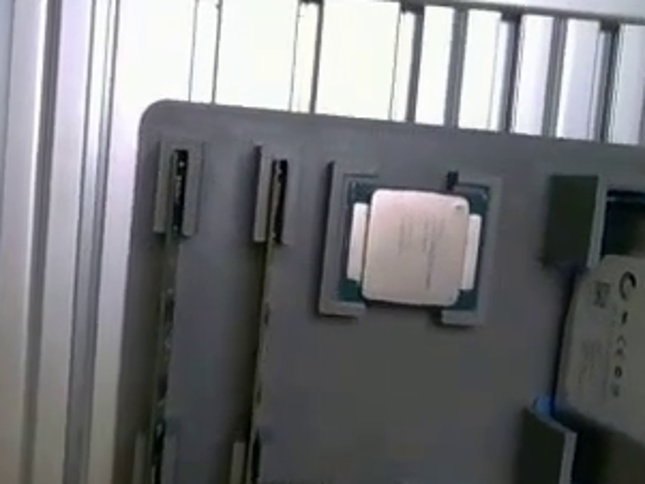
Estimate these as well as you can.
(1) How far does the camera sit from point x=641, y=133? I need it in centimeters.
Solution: 35.7 cm.
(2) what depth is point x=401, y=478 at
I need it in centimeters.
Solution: 34.0 cm.
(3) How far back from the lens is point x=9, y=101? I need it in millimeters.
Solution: 315 mm.
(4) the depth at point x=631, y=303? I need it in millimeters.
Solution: 299 mm.
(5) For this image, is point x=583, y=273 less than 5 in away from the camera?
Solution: Nope.
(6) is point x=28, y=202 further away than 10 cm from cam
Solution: Yep.
